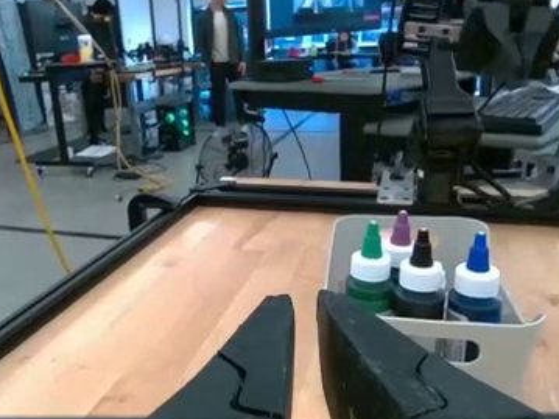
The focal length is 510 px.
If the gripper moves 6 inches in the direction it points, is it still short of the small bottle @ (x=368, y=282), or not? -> Yes
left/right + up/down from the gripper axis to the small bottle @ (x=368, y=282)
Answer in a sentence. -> To line the gripper up with the small bottle @ (x=368, y=282) in its own frame, it should move 2.7 inches right and 4.1 inches down.
